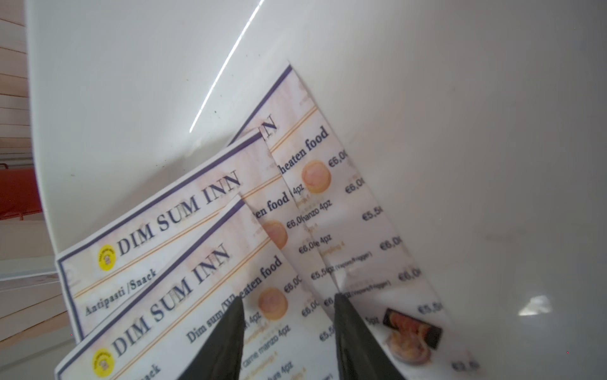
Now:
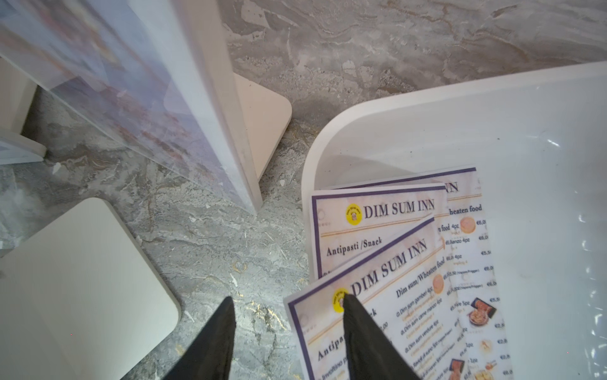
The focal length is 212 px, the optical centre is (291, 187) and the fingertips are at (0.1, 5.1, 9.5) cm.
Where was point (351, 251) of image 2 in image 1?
[116, 300]
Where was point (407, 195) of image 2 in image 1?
[181, 193]
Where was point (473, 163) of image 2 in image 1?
[287, 60]
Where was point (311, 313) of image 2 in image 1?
out of view
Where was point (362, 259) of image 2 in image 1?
[126, 306]
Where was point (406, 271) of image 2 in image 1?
[196, 303]
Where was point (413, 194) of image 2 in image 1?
[192, 185]
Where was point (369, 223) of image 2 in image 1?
[129, 259]
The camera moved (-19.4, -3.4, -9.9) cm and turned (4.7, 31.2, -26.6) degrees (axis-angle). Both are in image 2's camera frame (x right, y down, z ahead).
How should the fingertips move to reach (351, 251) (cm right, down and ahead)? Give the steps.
In image 1: (116, 300)
Lens distortion: small
Corrected for the turn = (116, 300) rotated by (-4.7, -31.2, 26.6) degrees = (-521, 224)
Disparity in x = -521 - 351 = -872 px
Pixels from centre = -521 - 291 = -812 px
Depth = (focal length * move right - pixels from centre * move ahead) / disparity = (212 * (-19.4) - (-812) * (-9.9)) / (-872) = (-4112.8 - 8038.8) / (-872) = -12151.6 / (-872) = 13.9 cm
Right of the camera: about 4.0 cm
Down from the camera: about 3.9 cm
Offset = (right, down, depth) - fingertips = (4.0, 3.9, 13.9) - (0.1, 5.1, 9.5) = (3.9, -1.2, 4.4) cm
Is that point where the fingertips would close? no
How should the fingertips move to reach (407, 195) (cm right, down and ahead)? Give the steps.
In image 1: (181, 193)
Lens distortion: small
Corrected for the turn = (181, 193) rotated by (-4.7, -31.2, 26.6) degrees = (-34, 98)
Disparity in x = -34 - 407 = -441 px
Pixels from centre = -34 - 291 = -325 px
Depth = (focal length * move right - pixels from centre * move ahead) / disparity = (212 * (-19.4) - (-325) * (-9.9)) / (-441) = (-4112.8 - 3217.5) / (-441) = -7330.3 / (-441) = 16.6 cm
Right of the camera = (x - centre x) * depth / focal length = (407 - 291) * 16.6 / 212 = 9.1 cm
Down from the camera = (y - centre y) * depth / focal length = (195 - 187) * 16.6 / 212 = 0.6 cm
Offset = (right, down, depth) - fingertips = (9.1, 0.6, 16.6) - (0.1, 5.1, 9.5) = (9.0, -4.5, 7.1) cm
Is that point where the fingertips would close? no
